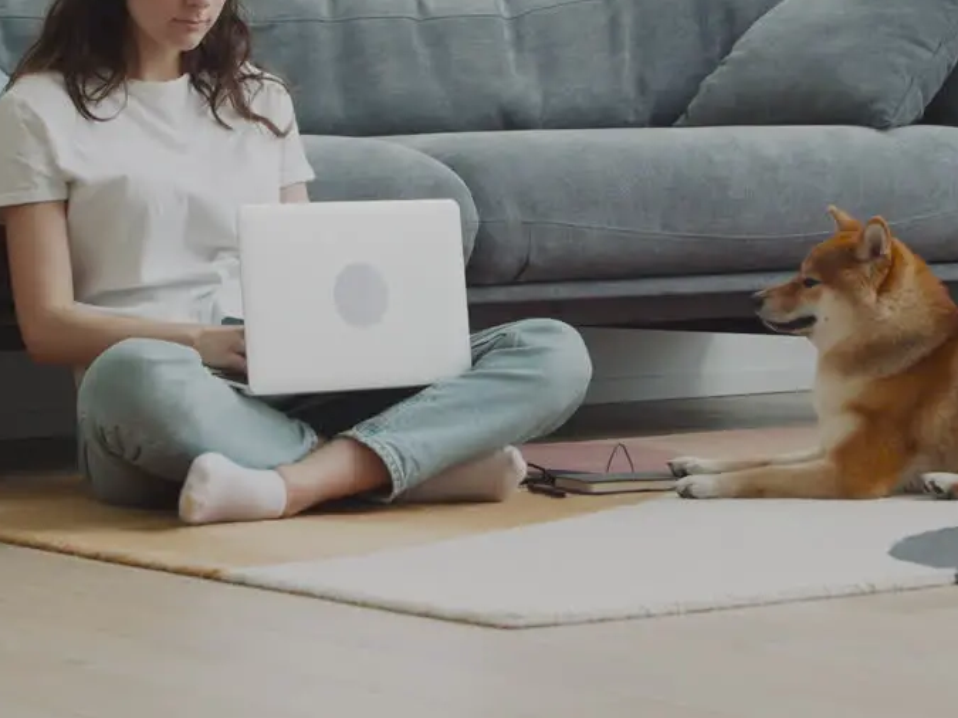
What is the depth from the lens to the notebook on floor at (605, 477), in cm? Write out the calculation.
Opposite edges: (524, 485), (676, 476)
Physical span across the line of sight: about 20.8 cm
Apparent span = sqrt((676 - 524)^2 + (485 - 476)^2) = 152 px
Focal length: about 2270 px
Distance = focal length * physical span / apparent span = 2270 * 20.8 / 152 = 310.6 cm
